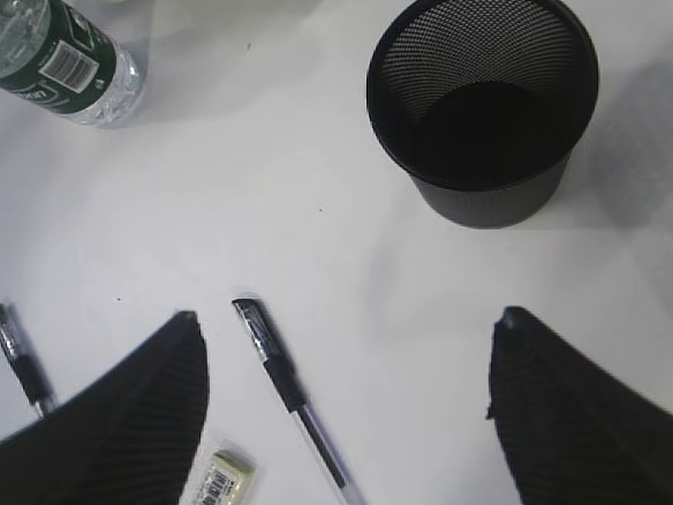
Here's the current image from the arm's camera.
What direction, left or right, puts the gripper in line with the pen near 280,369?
left
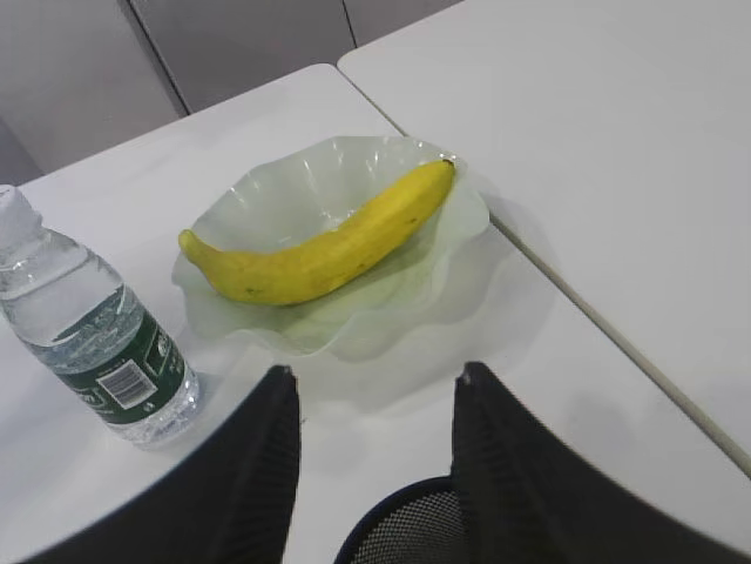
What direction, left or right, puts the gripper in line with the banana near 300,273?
left
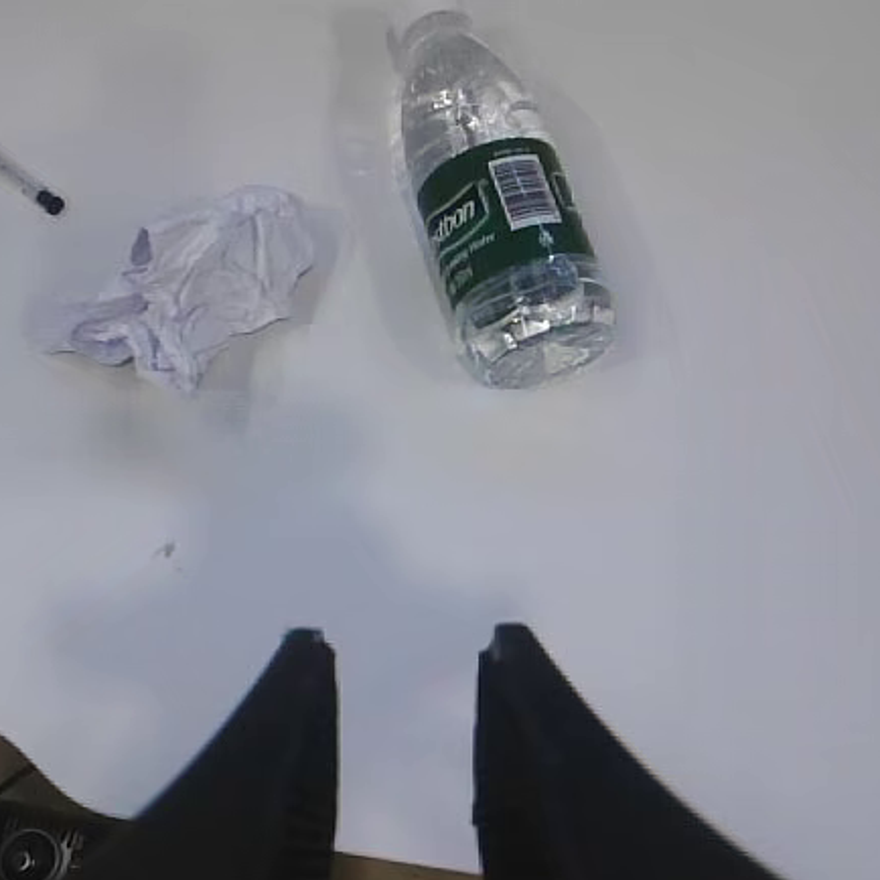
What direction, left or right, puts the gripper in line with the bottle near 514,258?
right
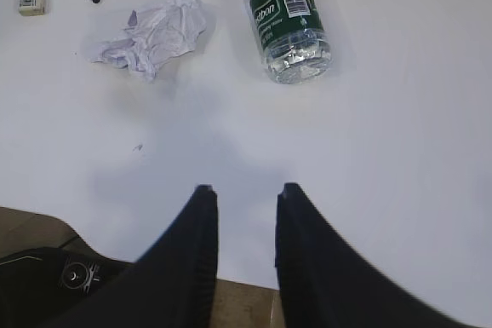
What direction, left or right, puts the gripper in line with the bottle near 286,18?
right
